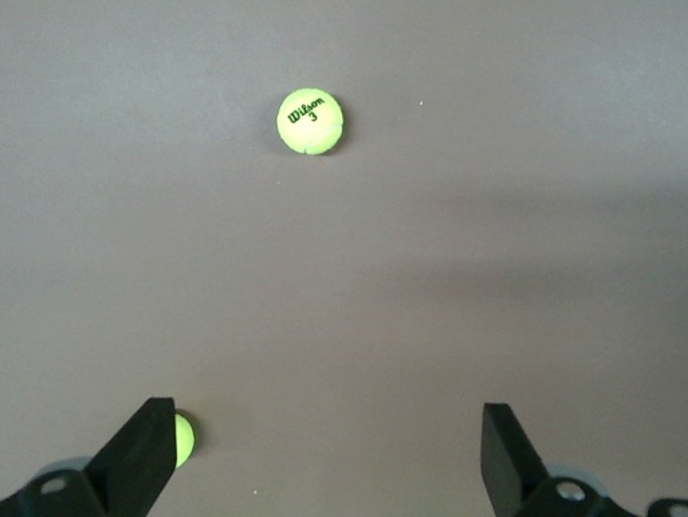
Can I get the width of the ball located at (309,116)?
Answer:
approximately 6.6 centimeters
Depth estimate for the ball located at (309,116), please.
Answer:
approximately 52.3 centimeters
